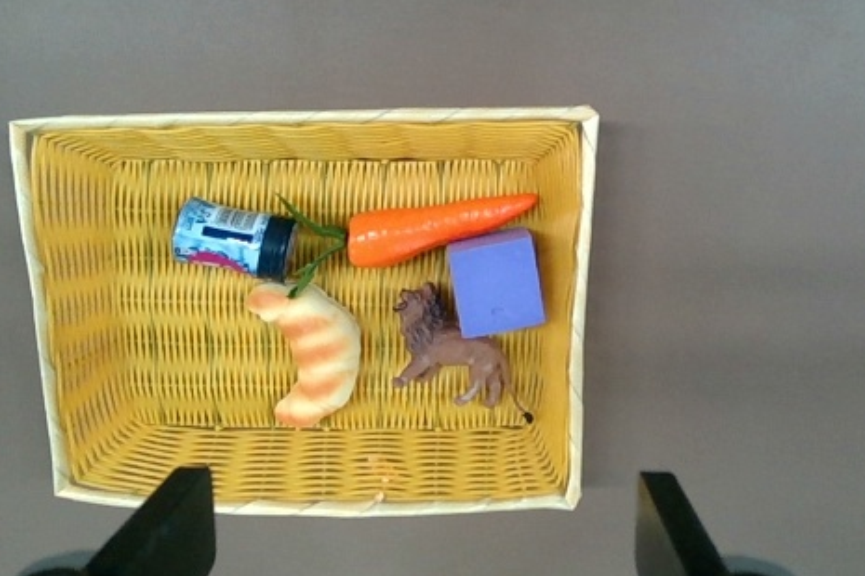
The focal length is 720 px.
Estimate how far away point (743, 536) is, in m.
0.600
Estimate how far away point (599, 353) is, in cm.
57.0
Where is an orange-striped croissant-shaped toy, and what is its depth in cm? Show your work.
Location: (311, 353)
Opposite edges: (298, 296), (328, 415)
Size in pixels = √((328 − 298)² + (415 − 296)²) = 123 px
Real size ≈ 9.3 cm
Depth = focal length × real size ÷ size in pixels = 720 × 9.3 ÷ 123 = 54.4 cm
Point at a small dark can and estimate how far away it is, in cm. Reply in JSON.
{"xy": [229, 236], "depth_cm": 50.2}
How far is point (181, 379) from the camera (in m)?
0.571
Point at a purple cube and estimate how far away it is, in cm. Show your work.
Location: (495, 281)
Opposite edges: (488, 234), (505, 333)
Size in pixels = √((505 − 488)² + (333 − 234)²) = 100 px
Real size ≈ 6.9 cm
Depth = focal length × real size ÷ size in pixels = 720 × 6.9 ÷ 100 = 49.7 cm
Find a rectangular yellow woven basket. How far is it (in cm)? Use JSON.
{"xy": [105, 335], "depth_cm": 55.4}
